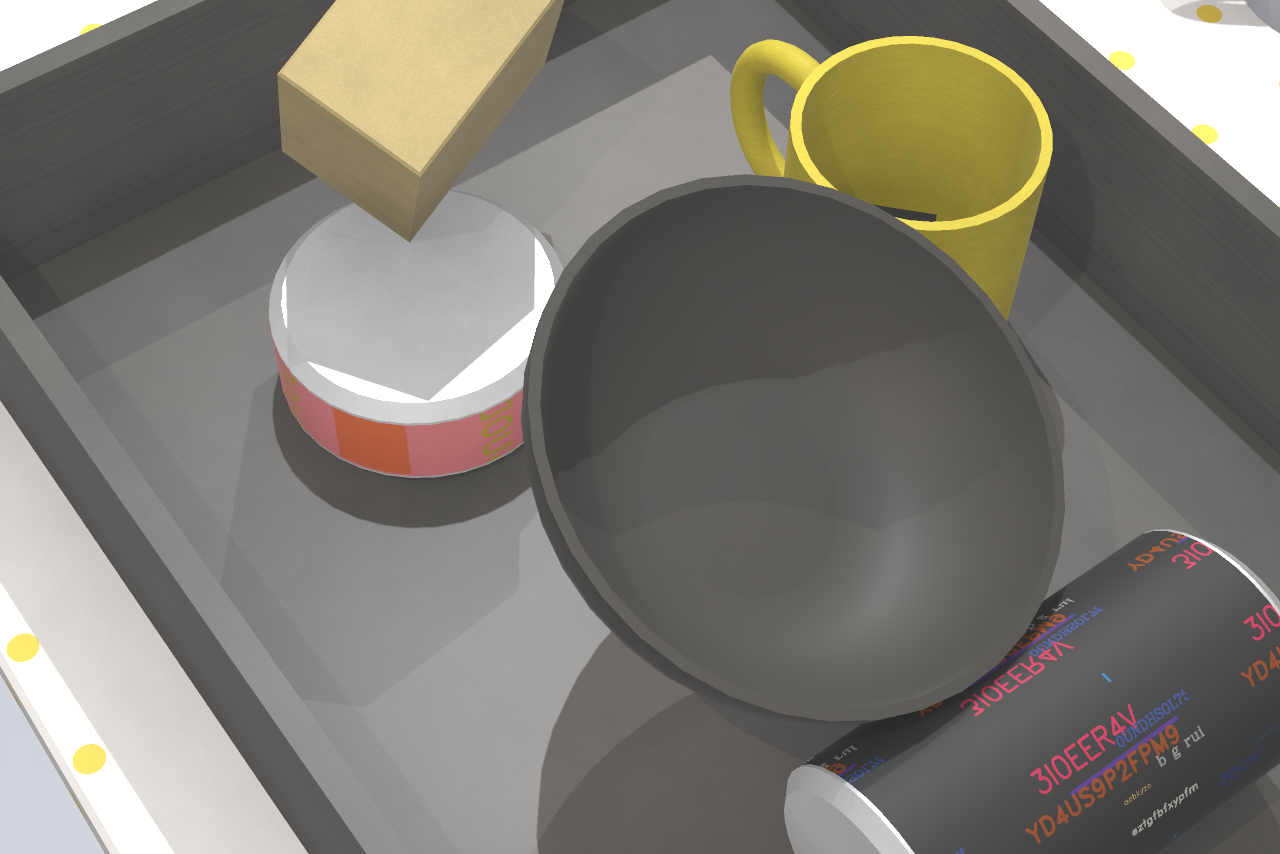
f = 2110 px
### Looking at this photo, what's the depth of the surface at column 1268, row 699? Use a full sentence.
Looking through the camera, the surface at column 1268, row 699 is about 506 mm away.

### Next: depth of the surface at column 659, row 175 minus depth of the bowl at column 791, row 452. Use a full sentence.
Relative to the bowl at column 791, row 452, the surface at column 659, row 175 is further back by 122 mm.

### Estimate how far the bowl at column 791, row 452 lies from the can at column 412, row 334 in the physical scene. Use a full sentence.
Taking depth into account, the can at column 412, row 334 and the bowl at column 791, row 452 are 115 mm apart.

